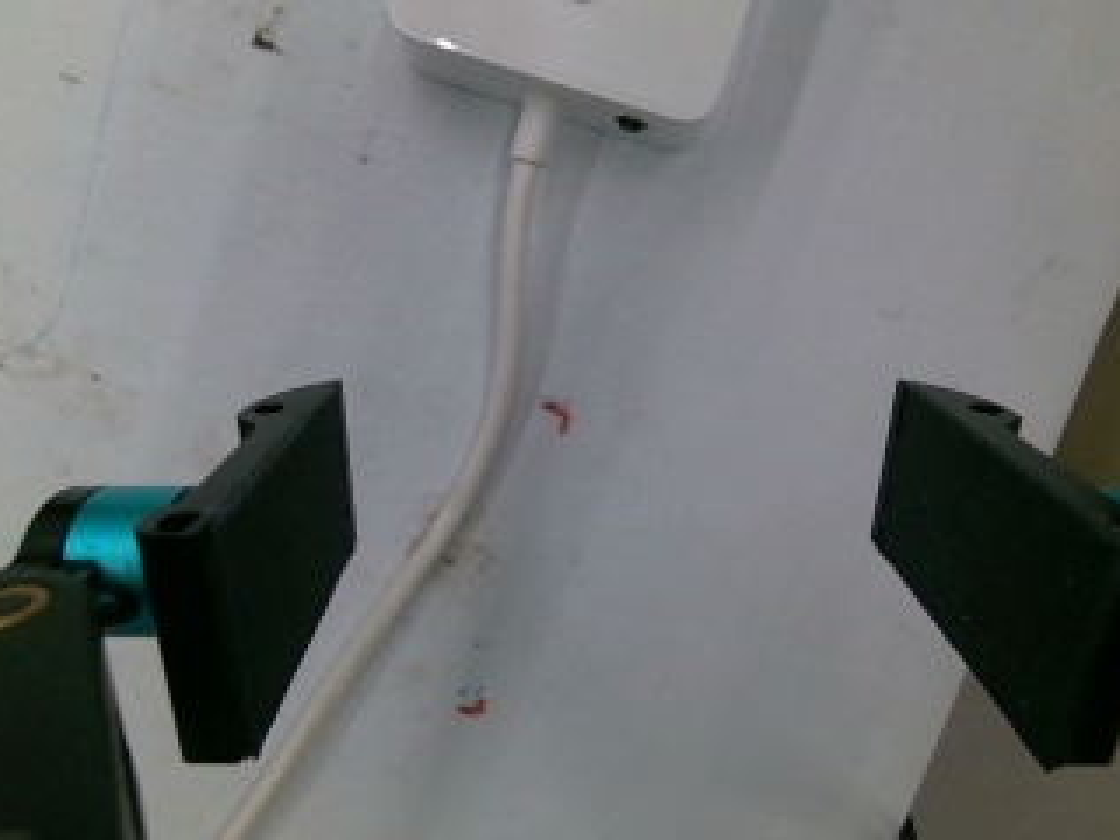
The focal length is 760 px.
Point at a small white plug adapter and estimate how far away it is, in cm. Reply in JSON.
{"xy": [628, 61], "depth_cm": 18.7}
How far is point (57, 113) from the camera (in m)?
0.22
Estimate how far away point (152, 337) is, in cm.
22.7
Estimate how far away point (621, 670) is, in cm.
23.7
